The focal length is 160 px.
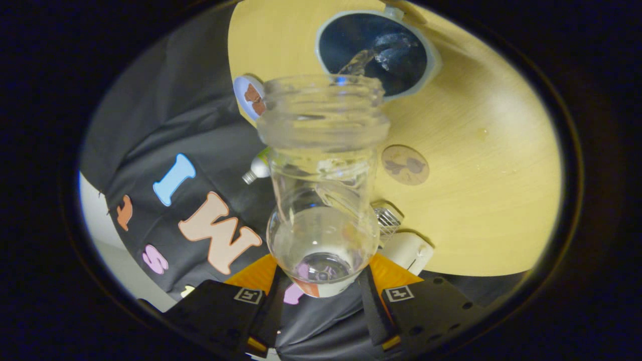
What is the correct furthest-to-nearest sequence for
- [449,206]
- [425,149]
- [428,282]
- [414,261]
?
[414,261]
[449,206]
[425,149]
[428,282]

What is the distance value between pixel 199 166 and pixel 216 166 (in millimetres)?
104

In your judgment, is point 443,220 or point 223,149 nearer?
point 443,220

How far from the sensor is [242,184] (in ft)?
2.220

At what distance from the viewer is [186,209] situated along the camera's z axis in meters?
0.578

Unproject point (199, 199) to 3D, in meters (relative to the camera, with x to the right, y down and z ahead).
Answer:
(-0.592, 0.067, 0.609)

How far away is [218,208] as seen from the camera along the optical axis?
62.9cm

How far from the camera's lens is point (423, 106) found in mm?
146

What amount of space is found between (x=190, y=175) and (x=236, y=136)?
33.2 cm

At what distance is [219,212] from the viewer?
62.7 cm

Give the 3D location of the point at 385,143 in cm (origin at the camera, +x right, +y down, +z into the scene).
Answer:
(9.8, -8.1, 24.7)

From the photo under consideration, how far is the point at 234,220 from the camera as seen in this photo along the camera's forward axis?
2.102 feet

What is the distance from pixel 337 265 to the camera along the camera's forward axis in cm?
8.3

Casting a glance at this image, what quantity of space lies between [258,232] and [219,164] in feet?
1.349

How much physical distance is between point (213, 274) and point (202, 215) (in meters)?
0.348

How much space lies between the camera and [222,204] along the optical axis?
2.093ft

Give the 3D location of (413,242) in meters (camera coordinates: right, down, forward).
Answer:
(0.206, 0.150, 0.328)

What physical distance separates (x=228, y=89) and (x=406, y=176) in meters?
1.055

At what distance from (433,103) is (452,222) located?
0.256 meters

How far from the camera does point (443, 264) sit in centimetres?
37.1

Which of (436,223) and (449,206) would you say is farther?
(436,223)

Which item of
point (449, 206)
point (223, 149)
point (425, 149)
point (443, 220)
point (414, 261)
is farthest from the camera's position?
point (223, 149)

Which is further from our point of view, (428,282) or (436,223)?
(436,223)
